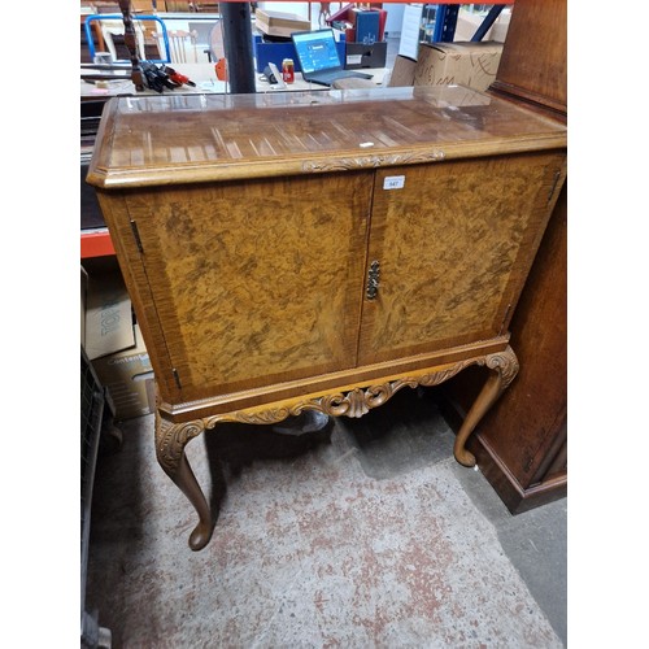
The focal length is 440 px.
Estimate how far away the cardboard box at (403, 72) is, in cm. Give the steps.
Opposite edges: (406, 56), (399, 86)
True span: about 10.9 cm
Span in pixels = sqrt((406 - 399)^2 + (86 - 56)^2) = 31 px
Distance from the camera = focal length * true span / span in pixels = 440 * 10.9 / 31 = 154.7 cm
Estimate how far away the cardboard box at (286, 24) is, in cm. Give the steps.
Opposite edges: (255, 21), (310, 29)
True span: about 29.2 cm
Span in pixels = sqrt((310 - 255)^2 + (29 - 21)^2) = 56 px
Distance from the camera = focal length * true span / span in pixels = 440 * 29.2 / 56 = 229.4 cm
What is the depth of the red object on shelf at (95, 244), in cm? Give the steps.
Opposite edges: (80, 252), (115, 252)
True span: about 10.2 cm
Span in pixels = 115 - 80 = 35 px
Distance from the camera = focal length * true span / span in pixels = 440 * 10.2 / 35 = 128.2 cm
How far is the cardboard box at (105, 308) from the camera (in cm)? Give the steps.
Opposite edges: (103, 258), (110, 355)
True span: about 35.7 cm
Span in pixels = sqrt((110 - 103)^2 + (355 - 258)^2) = 97 px
Distance from the camera = focal length * true span / span in pixels = 440 * 35.7 / 97 = 161.9 cm
